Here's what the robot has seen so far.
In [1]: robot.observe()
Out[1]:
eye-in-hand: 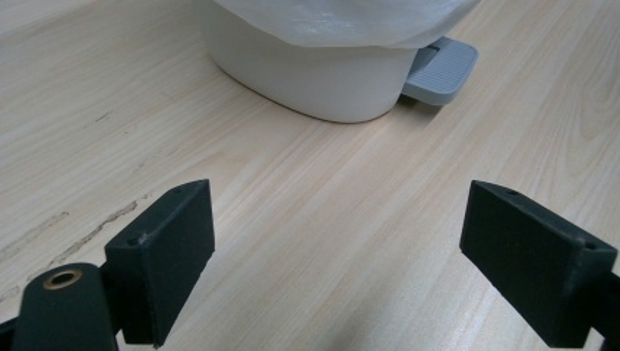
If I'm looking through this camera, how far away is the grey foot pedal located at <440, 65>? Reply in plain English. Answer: The depth is 223 mm.
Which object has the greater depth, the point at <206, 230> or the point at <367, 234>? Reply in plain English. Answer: The point at <367, 234>, it's more distant.
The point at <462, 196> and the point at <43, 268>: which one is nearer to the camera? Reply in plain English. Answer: The point at <43, 268> is closest.
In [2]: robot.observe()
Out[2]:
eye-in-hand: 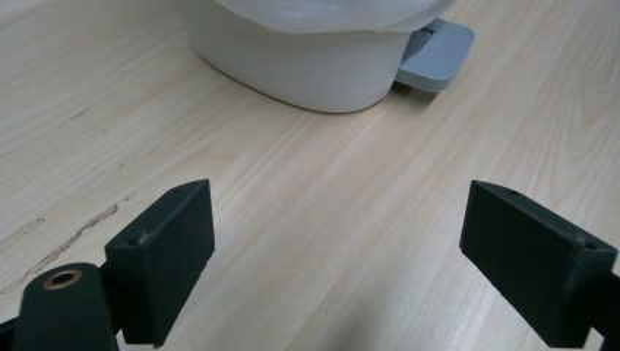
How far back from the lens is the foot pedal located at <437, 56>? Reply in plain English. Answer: It's about 206 mm away.
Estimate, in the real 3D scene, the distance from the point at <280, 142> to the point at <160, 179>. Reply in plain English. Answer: It comes to 74 mm.
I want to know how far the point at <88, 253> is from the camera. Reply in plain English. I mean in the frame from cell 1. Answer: The point at <88, 253> sits about 164 mm away.
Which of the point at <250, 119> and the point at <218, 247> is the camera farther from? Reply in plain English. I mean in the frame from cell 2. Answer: The point at <250, 119> sits farther back.
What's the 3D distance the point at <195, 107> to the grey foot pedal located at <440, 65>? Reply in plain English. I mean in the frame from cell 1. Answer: I'd say 179 mm.
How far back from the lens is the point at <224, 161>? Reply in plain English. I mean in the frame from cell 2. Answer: 190 mm from the camera.
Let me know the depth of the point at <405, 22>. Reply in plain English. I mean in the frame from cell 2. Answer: 153 mm.
